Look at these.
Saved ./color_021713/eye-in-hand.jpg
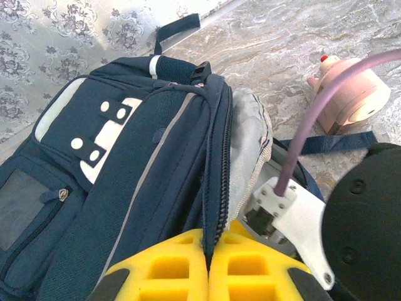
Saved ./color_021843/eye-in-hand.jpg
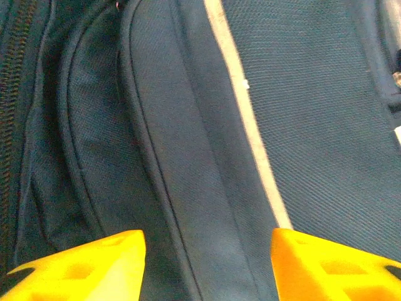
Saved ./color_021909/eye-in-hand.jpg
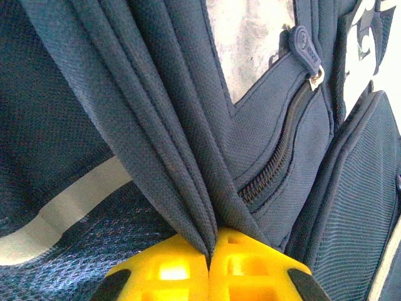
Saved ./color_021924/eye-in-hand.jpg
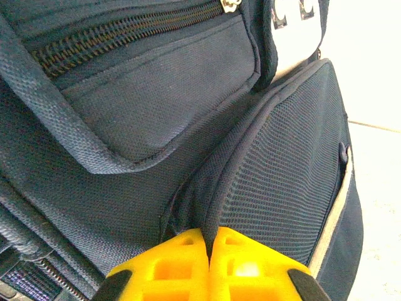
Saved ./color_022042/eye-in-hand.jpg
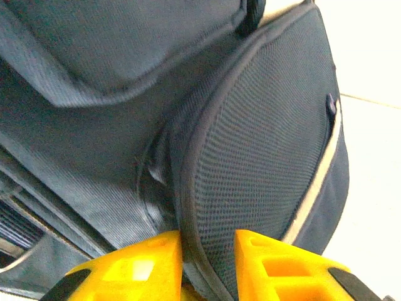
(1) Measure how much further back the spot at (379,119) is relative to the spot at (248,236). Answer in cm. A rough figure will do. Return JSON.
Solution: {"result_cm": 55}
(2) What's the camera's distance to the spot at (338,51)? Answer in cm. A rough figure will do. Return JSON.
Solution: {"result_cm": 55}
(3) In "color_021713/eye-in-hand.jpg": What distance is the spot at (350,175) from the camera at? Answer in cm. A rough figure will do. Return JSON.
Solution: {"result_cm": 10}
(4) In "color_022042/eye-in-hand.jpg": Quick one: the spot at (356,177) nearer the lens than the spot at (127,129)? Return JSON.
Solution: {"result": false}
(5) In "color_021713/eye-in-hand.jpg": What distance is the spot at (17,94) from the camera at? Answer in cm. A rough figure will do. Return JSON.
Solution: {"result_cm": 39}
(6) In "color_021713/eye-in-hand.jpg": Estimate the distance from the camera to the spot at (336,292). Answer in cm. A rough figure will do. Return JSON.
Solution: {"result_cm": 16}
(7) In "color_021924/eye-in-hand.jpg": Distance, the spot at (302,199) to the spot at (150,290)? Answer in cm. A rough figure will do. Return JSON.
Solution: {"result_cm": 11}
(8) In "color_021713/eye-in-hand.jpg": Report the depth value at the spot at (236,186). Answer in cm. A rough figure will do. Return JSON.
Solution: {"result_cm": 11}
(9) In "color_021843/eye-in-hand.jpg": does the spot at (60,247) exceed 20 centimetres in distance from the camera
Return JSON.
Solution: {"result": false}
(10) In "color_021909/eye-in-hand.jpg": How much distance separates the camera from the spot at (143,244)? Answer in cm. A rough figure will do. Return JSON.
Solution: {"result_cm": 9}
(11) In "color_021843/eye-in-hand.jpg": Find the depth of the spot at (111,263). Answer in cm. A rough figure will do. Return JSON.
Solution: {"result_cm": 7}
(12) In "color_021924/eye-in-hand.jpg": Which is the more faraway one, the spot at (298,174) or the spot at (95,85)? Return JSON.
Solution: {"result": "spot at (298,174)"}
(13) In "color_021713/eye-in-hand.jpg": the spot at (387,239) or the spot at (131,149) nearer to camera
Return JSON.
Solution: {"result": "spot at (387,239)"}
